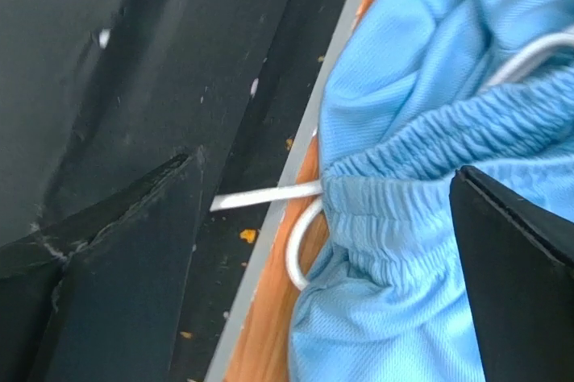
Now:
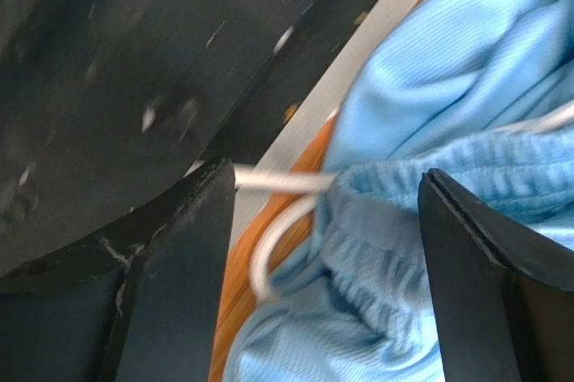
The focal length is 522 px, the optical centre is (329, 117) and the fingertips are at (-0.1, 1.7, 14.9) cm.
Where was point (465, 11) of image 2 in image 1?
[389, 28]
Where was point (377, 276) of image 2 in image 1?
[367, 236]
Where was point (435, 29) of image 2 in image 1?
[370, 48]
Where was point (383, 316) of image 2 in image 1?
[383, 269]
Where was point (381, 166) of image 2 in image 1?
[356, 157]
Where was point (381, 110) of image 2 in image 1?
[351, 118]
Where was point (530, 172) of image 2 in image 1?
[478, 133]
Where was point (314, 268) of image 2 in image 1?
[338, 255]
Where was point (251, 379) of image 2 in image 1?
[305, 351]
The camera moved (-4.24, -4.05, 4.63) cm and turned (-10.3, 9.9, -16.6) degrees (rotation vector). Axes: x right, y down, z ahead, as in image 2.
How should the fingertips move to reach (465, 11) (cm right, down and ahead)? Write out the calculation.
Match in image 1: (389, 28)
Lens distortion: small
With the camera's turn undone = (389, 28) rotated by (10.3, -9.9, 16.6) degrees = (338, -61)
Shift in x = 338 - 465 = -127 px
Pixels from centre = 338 - 329 = 9 px
Depth = (focal length × move right - pixels from centre × move ahead) / shift = (522 × (-4.24) - 9 × 4.63) / (-127) = (-2213.28 - 41.67) / (-127) = -2254.95 / (-127) = 17.8 cm
Right of the camera = (x - centre x) × depth / focal length = (465 - 329) × 17.8 / 522 = 4.6 cm
Down from the camera = (y - centre y) × depth / focal length = (11 - 117) × 17.8 / 522 = -3.6 cm
Offset = (right, down, depth) - fingertips = (4.6, -3.6, 17.8) - (-0.1, 1.7, 14.9) = (4.7, -5.3, 2.9) cm
Would the fingertips close on that exact spot? no
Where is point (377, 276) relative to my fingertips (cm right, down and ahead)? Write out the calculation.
Match in image 1: (367, 236)
Lens distortion: small
With the camera's turn undone = (367, 236) rotated by (10.3, -9.9, 16.6) degrees = (256, 135)
Shift in y = 135 - 276 = -141 px
Pixels from centre = 135 - 117 = 18 px
Depth = (focal length × move down - pixels from centre × move ahead) / shift = (522 × (-4.05) - 18 × 4.63) / (-141) = (-2114.1 - 83.34) / (-141) = -2197.44 / (-141) = 15.6 cm
Right of the camera = (x - centre x) × depth / focal length = (377 - 329) × 15.6 / 522 = 1.4 cm
Down from the camera = (y - centre y) × depth / focal length = (276 - 117) × 15.6 / 522 = 4.8 cm
Offset = (right, down, depth) - fingertips = (1.4, 4.8, 15.6) - (-0.1, 1.7, 14.9) = (1.5, 3.1, 0.7) cm
Would the fingertips close on that exact spot? no
